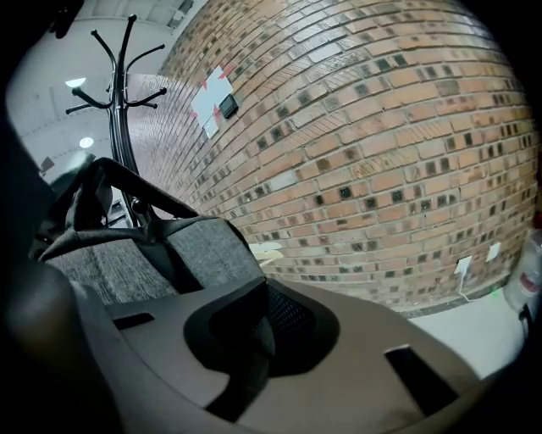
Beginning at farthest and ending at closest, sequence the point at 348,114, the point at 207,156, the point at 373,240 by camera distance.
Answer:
the point at 207,156 > the point at 373,240 > the point at 348,114

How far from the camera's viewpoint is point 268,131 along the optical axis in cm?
44.1

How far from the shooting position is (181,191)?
3.207 ft

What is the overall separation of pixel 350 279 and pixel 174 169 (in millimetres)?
1472

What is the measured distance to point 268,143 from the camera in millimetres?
464

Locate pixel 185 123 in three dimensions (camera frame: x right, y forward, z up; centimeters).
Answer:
(-55.0, 63.2, 60.5)

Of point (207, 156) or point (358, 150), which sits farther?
point (207, 156)

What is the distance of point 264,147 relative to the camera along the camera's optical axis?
47.7 cm

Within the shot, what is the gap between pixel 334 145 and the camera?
1.176ft

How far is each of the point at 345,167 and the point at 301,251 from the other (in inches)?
16.65

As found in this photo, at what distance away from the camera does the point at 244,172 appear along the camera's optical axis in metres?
0.58

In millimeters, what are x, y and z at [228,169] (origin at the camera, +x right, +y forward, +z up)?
(-217, 616, 242)

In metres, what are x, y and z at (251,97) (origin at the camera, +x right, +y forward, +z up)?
(-0.078, 0.404, 0.479)

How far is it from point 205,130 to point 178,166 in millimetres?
479

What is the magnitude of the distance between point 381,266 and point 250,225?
67.8 cm

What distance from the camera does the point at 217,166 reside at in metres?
0.65

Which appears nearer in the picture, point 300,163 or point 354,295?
point 300,163

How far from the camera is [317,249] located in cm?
55.9

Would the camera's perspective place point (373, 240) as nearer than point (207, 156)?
Yes

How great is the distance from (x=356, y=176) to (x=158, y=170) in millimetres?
1760

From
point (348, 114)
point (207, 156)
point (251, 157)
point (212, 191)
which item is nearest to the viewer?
point (348, 114)

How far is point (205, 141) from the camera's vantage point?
0.61m

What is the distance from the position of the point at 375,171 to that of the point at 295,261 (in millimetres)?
542
